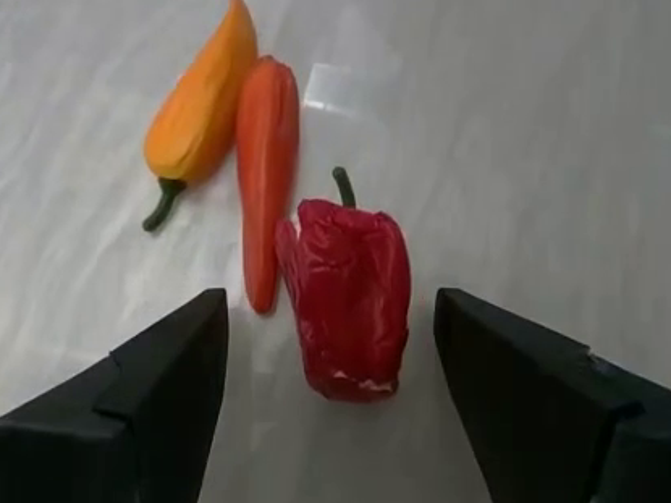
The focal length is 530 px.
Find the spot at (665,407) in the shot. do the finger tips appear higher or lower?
higher
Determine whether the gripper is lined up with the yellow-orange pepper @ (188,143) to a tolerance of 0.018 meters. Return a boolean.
false
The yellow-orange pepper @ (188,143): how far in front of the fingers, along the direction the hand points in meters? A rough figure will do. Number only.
0.02
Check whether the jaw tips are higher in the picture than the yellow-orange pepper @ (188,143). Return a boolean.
false
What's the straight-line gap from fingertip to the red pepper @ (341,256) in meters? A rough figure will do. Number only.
0.02
